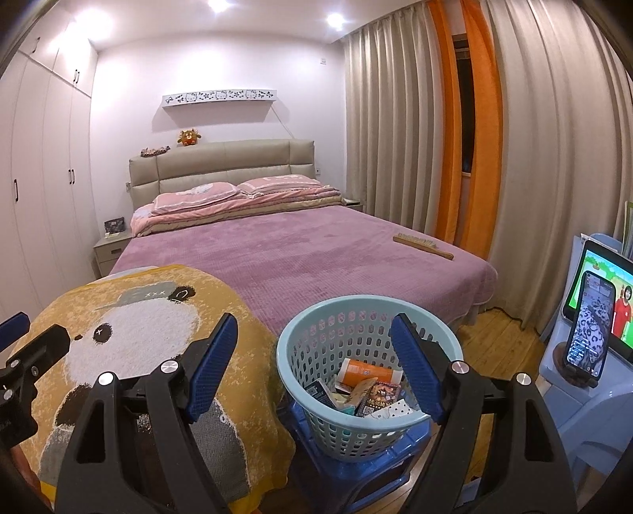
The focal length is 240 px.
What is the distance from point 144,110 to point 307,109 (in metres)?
1.767

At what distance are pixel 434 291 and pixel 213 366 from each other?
33.26 inches

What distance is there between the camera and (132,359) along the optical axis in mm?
239

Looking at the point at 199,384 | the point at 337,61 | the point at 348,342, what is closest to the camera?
the point at 199,384

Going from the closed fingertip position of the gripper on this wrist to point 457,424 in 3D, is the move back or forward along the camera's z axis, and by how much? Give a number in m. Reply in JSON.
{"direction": "back", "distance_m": 0.081}

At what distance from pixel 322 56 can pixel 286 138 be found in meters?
1.211

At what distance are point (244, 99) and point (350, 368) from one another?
2.484 metres

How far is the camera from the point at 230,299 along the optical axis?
0.381m

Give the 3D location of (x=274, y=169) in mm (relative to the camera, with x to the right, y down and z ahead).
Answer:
(-422, -876, 2279)

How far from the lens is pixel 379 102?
6.328 ft

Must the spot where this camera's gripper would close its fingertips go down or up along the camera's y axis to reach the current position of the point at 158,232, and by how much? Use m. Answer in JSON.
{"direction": "up", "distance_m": 0.211}

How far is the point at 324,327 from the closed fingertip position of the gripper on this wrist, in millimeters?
296

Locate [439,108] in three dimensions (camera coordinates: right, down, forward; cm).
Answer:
(93.8, -114.8, 144.2)

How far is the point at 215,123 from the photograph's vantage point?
6.604ft

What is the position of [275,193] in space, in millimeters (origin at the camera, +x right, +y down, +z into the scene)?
(-317, -501, 1822)

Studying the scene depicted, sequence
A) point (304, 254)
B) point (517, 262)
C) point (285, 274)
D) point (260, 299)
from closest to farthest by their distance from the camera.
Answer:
point (260, 299), point (285, 274), point (304, 254), point (517, 262)

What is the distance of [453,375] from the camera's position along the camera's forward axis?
6.9 cm

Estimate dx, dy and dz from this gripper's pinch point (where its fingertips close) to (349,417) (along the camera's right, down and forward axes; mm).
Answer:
(32, 127, 81)

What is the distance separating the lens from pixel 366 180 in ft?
8.077

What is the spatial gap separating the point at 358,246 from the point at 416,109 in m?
1.454

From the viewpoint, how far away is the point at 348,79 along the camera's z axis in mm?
2254

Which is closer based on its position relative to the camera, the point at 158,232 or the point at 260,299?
the point at 260,299

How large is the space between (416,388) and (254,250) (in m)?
1.071

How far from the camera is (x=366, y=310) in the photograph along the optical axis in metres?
0.428

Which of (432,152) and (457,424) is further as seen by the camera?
(432,152)

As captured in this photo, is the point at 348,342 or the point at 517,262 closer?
the point at 348,342

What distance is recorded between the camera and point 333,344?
0.435m
